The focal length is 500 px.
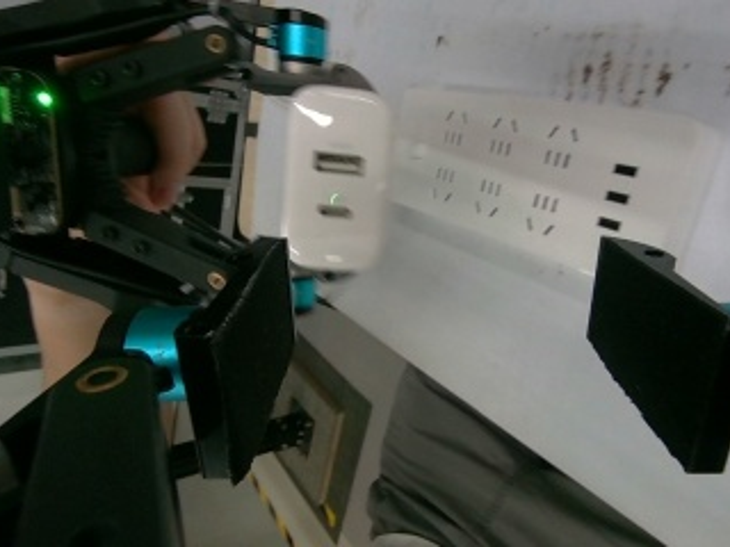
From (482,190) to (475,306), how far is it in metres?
0.091

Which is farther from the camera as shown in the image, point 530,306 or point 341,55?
point 341,55

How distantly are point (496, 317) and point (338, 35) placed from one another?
0.322 m

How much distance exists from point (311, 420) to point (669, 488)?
1.769 m

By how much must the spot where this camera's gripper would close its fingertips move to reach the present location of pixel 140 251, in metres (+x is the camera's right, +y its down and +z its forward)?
(-0.088, -0.013, 0.053)

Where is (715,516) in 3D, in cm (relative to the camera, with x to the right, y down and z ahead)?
(17.8, 12.4, 24.0)

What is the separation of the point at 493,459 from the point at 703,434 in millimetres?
469

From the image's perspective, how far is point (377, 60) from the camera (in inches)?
17.37

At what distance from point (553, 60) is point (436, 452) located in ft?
1.379

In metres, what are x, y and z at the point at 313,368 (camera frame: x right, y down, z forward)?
(-0.192, 0.361, 1.908)

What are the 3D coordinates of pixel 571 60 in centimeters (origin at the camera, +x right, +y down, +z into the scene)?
(12.6, -13.0, 29.3)

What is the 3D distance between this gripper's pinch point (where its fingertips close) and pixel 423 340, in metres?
0.303

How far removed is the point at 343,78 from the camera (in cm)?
15.2

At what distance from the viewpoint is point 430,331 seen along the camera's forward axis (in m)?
0.402

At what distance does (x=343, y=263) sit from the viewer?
0.141 m

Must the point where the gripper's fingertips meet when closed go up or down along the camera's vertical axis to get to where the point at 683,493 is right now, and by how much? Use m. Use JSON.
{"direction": "down", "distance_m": 0.111}

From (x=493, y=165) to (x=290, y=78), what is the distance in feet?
0.629

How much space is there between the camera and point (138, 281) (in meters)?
0.165

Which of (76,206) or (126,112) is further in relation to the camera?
(126,112)

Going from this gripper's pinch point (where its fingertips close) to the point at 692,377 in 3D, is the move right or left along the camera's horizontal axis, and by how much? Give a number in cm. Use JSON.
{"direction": "right", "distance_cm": 3.5}

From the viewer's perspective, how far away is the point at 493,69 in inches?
13.37

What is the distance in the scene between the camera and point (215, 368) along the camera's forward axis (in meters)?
0.069

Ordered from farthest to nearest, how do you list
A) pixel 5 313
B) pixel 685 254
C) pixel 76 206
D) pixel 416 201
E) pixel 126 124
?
1. pixel 5 313
2. pixel 416 201
3. pixel 685 254
4. pixel 126 124
5. pixel 76 206

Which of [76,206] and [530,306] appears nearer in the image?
[76,206]

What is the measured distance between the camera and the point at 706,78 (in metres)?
0.236

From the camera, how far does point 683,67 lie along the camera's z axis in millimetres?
244

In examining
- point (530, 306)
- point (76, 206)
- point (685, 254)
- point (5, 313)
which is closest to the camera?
point (76, 206)
